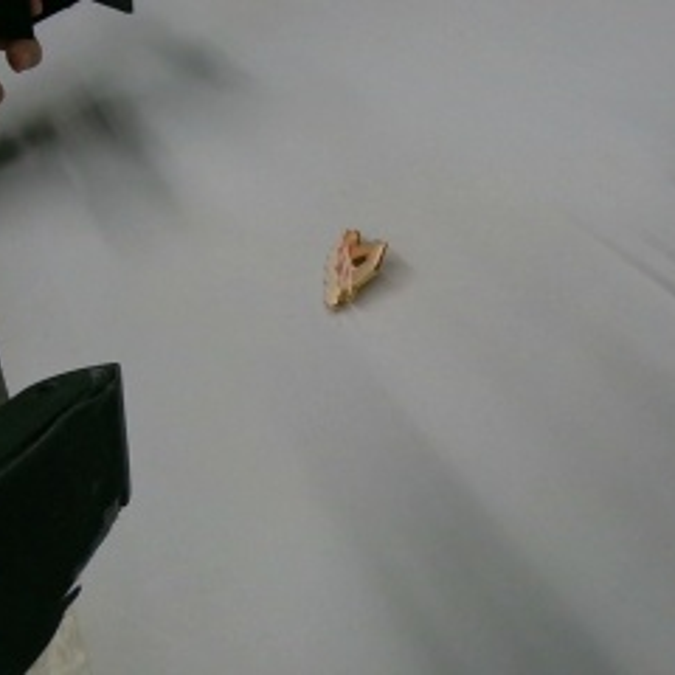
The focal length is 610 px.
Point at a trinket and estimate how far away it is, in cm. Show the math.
Location: (352, 265)
Opposite edges: (336, 311), (364, 241)
Apparent size = √((364 − 336)² + (311 − 241)²) = 75 px
Actual size ≈ 3.1 cm
Depth = focal length × actual size ÷ apparent size = 610 × 3.1 ÷ 75 = 25.2 cm
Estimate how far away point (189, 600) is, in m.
0.197
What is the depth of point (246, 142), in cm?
32.4
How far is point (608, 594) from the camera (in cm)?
16.5
